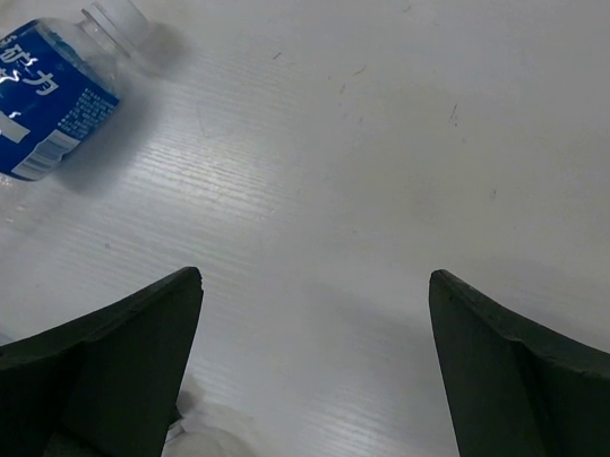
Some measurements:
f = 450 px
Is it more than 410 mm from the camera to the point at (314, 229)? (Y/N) N
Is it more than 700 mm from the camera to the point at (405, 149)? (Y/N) N
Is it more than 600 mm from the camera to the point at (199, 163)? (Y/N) N
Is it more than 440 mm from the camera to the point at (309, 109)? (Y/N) N
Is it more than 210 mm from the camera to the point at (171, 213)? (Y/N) Y
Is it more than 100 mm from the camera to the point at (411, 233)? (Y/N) Y
